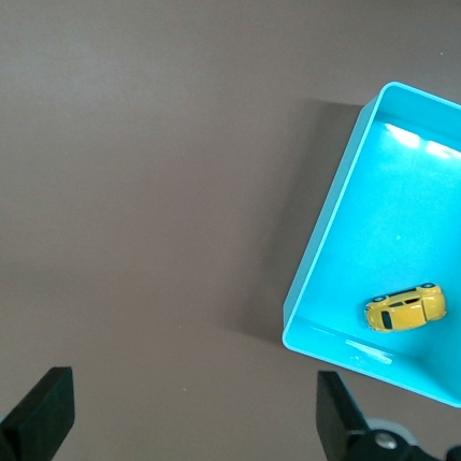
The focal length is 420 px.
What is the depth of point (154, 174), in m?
0.561
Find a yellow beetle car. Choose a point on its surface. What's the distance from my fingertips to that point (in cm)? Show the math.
Where the fingertips would meet: at (198, 379), depth ~ 16.4 cm
Yellow beetle car: at (406, 310), depth ~ 54.0 cm
Ahead = object depth - fingertip depth = 54.0 - 16.4 = 37.6 cm
Right of the fingertips ~ 24.6 cm
Down from the fingertips ~ 4.7 cm
Total distance = sqrt(ahead**2 + right**2 + down**2) = sqrt(37.6**2 + 24.6**2 + 4.7**2) = 45.2 cm
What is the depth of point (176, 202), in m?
0.565
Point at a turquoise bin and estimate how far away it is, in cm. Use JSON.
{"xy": [446, 197], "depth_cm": 55.1}
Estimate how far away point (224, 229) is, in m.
0.569
